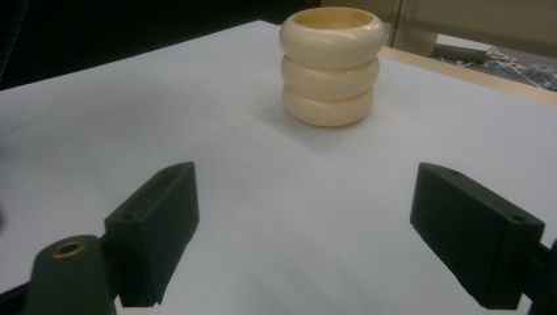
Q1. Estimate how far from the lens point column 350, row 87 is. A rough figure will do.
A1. 0.27 m

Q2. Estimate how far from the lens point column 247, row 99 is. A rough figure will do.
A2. 0.36 m

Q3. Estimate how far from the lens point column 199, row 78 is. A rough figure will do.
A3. 0.41 m

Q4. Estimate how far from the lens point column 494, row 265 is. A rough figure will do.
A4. 0.06 m

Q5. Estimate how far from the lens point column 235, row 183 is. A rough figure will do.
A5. 0.25 m

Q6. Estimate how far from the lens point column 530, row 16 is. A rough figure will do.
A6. 1.19 m

